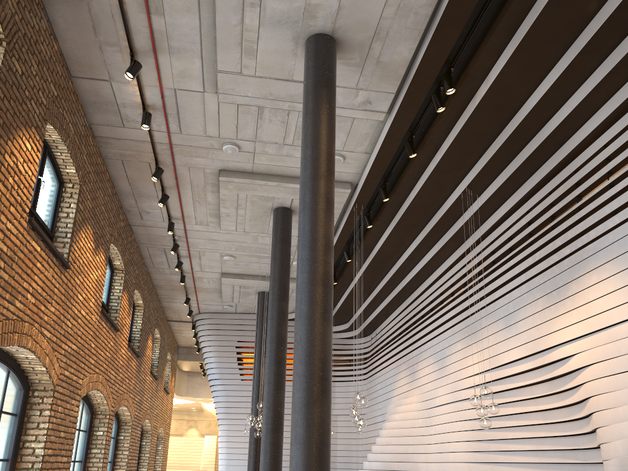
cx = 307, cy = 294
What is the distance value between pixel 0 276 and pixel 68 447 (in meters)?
3.78

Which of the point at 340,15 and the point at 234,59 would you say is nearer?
the point at 340,15

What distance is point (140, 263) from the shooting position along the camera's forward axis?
43.3 ft

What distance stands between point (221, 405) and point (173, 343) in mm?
4975

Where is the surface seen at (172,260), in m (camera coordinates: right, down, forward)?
(-3.42, -0.85, 13.62)

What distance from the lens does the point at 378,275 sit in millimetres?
13170

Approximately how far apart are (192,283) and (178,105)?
317 inches

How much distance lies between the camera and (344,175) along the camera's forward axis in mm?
9417

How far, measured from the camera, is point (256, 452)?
14.1 meters

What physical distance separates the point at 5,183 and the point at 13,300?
1.26 metres

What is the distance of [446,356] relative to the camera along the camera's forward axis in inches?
417

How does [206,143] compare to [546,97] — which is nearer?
[546,97]

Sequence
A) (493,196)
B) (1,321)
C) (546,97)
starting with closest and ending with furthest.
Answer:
(1,321)
(546,97)
(493,196)

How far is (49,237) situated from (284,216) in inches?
166

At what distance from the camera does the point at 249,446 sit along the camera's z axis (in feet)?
46.5

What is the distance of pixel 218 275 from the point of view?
1458 cm

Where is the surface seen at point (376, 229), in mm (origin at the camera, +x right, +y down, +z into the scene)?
(1415, -1317, 11066)

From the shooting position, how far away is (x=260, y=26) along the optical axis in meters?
6.11

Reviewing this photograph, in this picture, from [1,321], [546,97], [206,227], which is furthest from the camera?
[206,227]

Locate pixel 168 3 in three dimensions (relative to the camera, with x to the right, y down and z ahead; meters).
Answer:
(-1.54, -3.23, 6.00)

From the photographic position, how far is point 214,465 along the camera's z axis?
31.2 meters

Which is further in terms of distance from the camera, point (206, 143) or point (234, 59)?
point (206, 143)

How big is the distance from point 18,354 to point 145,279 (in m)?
7.64
